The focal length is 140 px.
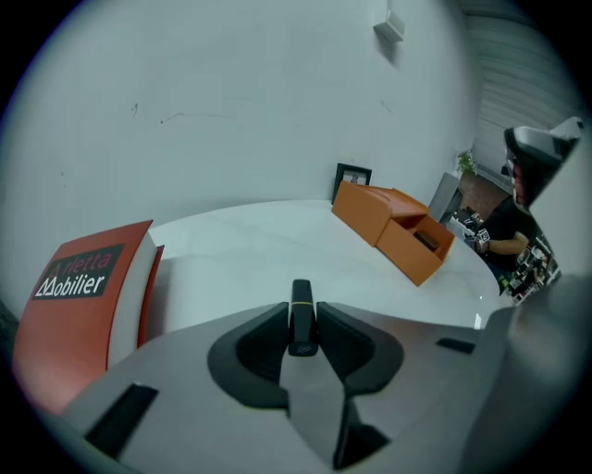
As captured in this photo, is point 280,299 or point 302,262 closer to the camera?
point 280,299

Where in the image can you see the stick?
(301, 294)

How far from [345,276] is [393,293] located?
77mm

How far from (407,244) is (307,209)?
0.22 m

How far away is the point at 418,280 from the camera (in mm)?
177

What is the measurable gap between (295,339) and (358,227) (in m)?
0.24

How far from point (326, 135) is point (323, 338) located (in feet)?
1.23

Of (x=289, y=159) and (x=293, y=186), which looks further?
(x=293, y=186)

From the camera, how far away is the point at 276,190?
32.4cm

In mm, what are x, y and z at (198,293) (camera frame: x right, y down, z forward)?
(-108, 63, 128)

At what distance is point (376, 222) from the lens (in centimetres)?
23.5

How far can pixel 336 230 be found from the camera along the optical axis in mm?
276

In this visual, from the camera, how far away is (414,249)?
18.0cm

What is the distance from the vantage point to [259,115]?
21.2cm

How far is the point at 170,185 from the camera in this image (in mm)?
212

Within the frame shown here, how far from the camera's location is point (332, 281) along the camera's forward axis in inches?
6.86

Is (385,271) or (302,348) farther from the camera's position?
(385,271)

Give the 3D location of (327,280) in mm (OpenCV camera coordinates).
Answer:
(40, 58, 174)
